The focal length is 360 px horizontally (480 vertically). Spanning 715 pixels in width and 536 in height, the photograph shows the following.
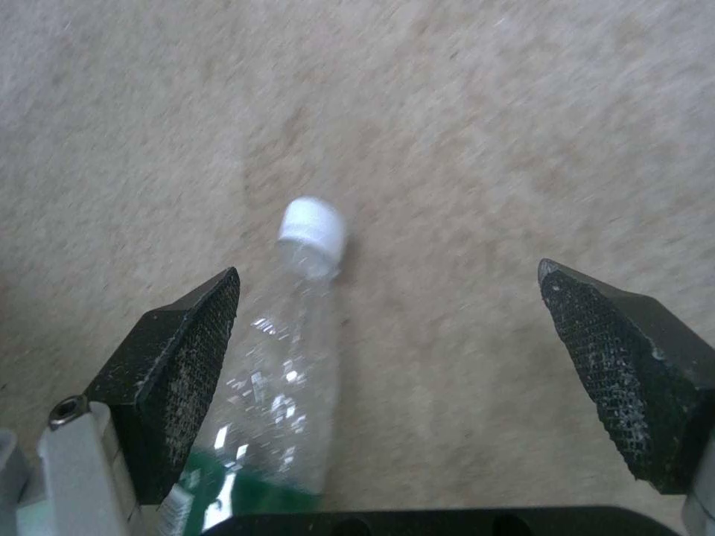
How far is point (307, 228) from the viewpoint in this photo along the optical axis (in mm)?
170

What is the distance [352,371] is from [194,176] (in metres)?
0.13

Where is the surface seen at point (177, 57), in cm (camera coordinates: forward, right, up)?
(23.9, -12.1, 10.6)

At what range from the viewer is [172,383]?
3.35 inches

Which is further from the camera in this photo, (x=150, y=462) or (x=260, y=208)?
(x=260, y=208)

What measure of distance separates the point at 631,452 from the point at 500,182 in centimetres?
13.2

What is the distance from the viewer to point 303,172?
21.3 cm

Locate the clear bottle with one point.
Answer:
(287,349)

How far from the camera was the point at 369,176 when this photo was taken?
20.5cm

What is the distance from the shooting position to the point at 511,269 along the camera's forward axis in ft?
0.61

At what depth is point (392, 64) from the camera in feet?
0.71

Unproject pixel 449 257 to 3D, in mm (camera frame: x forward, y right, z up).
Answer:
(191, 48, 4)

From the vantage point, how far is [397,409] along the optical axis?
18.1 cm

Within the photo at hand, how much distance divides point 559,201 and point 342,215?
11.6 cm

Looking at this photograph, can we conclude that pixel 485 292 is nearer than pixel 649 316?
No

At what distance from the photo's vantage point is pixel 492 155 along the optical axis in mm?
198

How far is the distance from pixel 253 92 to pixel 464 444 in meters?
0.20
